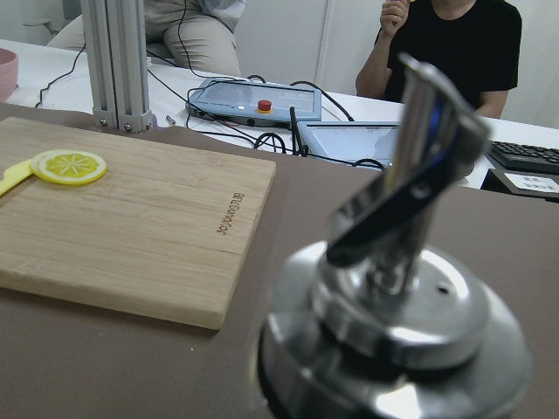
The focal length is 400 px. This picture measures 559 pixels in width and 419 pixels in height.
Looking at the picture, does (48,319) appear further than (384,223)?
Yes

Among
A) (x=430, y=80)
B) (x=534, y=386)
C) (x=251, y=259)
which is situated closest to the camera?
(x=430, y=80)

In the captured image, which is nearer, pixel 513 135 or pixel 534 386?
pixel 534 386

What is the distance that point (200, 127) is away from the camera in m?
0.83

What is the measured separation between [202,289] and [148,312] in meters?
0.04

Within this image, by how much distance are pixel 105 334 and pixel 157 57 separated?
134.9cm

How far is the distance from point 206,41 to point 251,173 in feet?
3.48

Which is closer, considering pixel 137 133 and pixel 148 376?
pixel 148 376

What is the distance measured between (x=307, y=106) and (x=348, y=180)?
489 mm

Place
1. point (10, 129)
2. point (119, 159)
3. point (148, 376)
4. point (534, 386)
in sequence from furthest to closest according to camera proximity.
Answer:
point (10, 129)
point (119, 159)
point (534, 386)
point (148, 376)

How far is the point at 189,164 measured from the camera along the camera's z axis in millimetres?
437

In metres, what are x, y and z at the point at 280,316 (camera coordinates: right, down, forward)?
(0.000, 0.042, 0.157)

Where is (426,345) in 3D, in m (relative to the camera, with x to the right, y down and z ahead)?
(0.051, 0.048, 0.140)

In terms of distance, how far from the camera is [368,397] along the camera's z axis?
132 millimetres

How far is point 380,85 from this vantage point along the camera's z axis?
1.40m

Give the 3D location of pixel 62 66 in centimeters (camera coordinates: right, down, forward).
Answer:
(-59.2, -38.4, 109.3)

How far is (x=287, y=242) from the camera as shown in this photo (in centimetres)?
36.8

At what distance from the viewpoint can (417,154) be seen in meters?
0.14

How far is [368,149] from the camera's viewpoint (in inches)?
29.86

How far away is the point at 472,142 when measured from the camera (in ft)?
0.42

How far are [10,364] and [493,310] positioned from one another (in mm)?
262

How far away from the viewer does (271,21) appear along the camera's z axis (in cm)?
221.8

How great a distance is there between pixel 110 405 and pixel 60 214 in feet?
0.59
